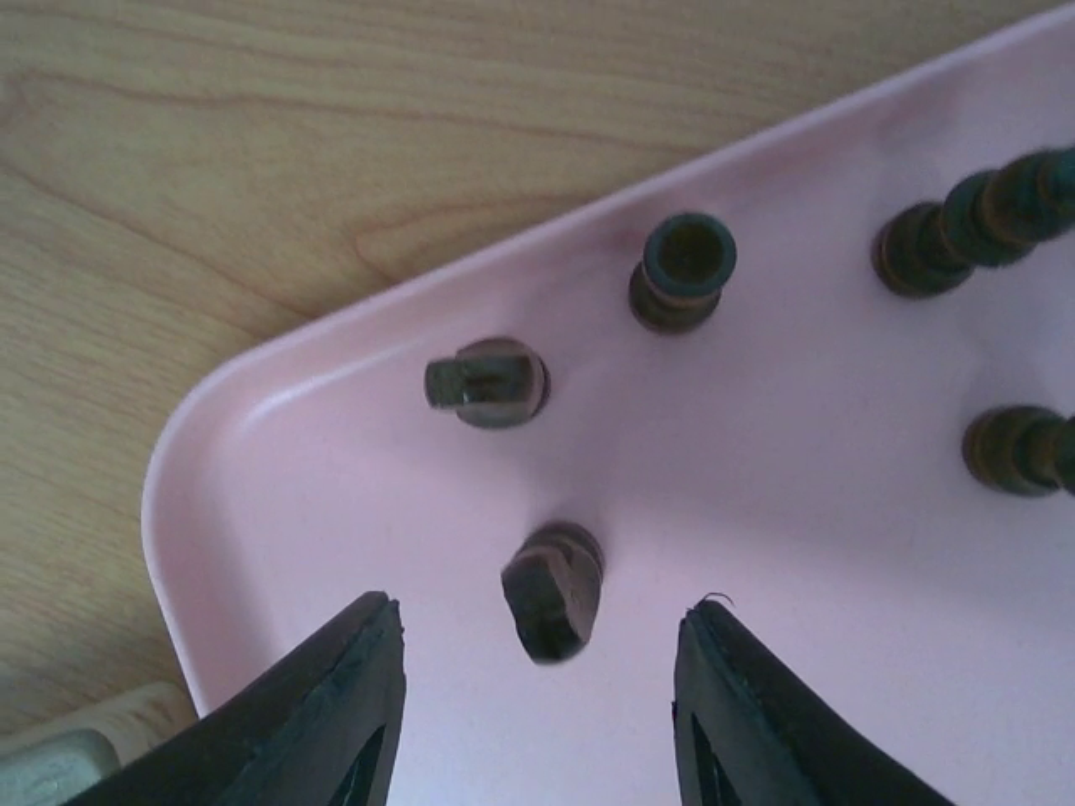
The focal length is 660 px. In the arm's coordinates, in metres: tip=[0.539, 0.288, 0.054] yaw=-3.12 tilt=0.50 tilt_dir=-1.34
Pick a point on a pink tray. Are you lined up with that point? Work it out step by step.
Pink tray: at (815, 496)
Going straight down, the gripper lands at: (545, 635)
Offset right in the picture ≈ 0.047 m
Offset up in the picture ≈ 0.017 m
Picture right, in the arm's axes = (cos(yaw), sin(yaw)) = (cos(-3.12), sin(-3.12)) = (-1.000, -0.022)
Picture up, in the arm's axes = (-sin(yaw), cos(yaw)) = (0.022, -1.000)
Move = offset right · picture right + offset up · picture up = 0.047 · (-1.000, -0.022) + 0.017 · (0.022, -1.000) = (-0.047, -0.018) m
Target = tip + move = (0.539, 0.288) + (-0.047, -0.018) = (0.492, 0.270) m
Distance to move = √((-0.047)² + (-0.018)²) = 0.050 m
Lined up (within 0.02 m)? 0.050 ≥ 0.02, so no
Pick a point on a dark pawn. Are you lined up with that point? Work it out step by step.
Dark pawn: at (998, 214)
Going straight down, the gripper lands at: (545, 635)
Offset right in the picture ≈ 0.062 m
Offset up in the picture ≈ 0.060 m
Picture right, in the arm's axes = (cos(yaw), sin(yaw)) = (cos(-3.12), sin(-3.12)) = (-1.000, -0.022)
Picture up, in the arm's axes = (-sin(yaw), cos(yaw)) = (0.022, -1.000)
Move = offset right · picture right + offset up · picture up = 0.062 · (-1.000, -0.022) + 0.060 · (0.022, -1.000) = (-0.061, -0.061) m
Target = tip + move = (0.539, 0.288) + (-0.061, -0.061) = (0.478, 0.227) m
Distance to move = √((-0.061)² + (-0.061)²) = 0.086 m
Lined up (within 0.02 m)? 0.086 ≥ 0.02, so no
